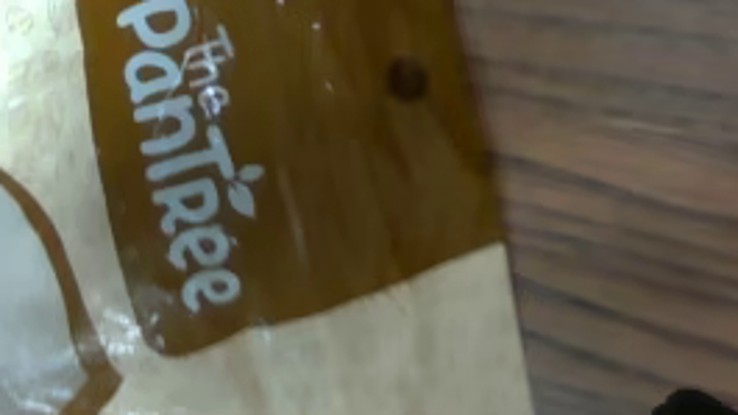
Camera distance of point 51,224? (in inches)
6.1 inches.
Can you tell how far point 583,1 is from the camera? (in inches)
6.3 inches.
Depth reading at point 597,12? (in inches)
6.4 inches.
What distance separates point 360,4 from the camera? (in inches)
6.1 inches.
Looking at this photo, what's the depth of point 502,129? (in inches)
6.7 inches.
